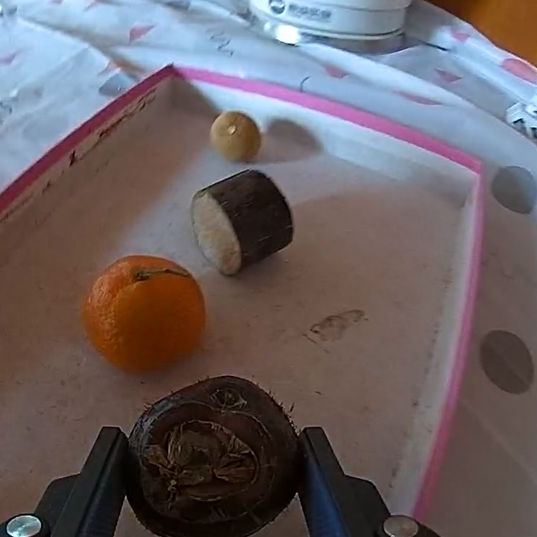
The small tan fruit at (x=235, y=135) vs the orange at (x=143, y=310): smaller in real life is the small tan fruit.
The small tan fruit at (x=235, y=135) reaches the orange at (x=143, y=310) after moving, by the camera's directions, 31 mm left, 83 mm down and 71 mm back.
